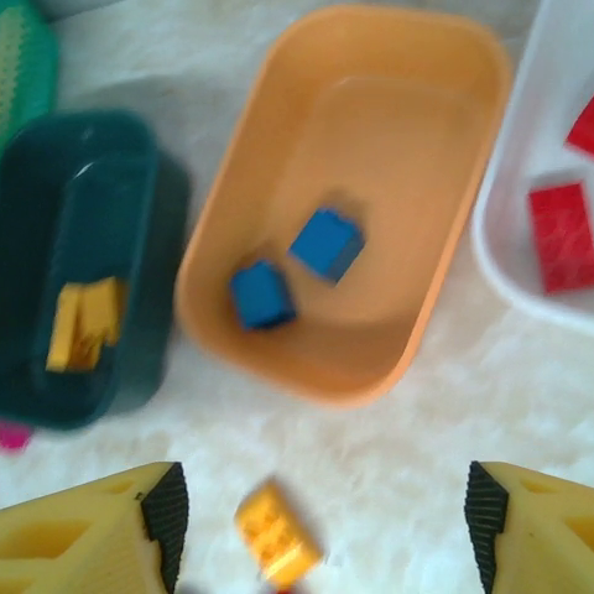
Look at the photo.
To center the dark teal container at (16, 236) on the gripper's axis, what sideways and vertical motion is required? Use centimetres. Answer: left 26.4 cm, down 5.7 cm
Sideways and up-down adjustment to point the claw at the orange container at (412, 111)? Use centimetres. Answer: right 6.4 cm, up 4.4 cm
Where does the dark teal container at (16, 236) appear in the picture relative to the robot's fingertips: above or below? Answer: above
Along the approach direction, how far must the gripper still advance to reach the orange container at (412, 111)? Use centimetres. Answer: 30.9 cm
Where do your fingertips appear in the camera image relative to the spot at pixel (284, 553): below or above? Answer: above
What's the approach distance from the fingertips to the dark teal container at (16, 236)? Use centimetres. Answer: 32.9 cm
